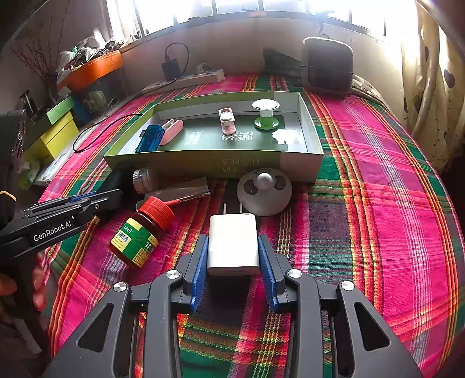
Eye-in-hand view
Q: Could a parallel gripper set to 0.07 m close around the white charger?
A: Yes
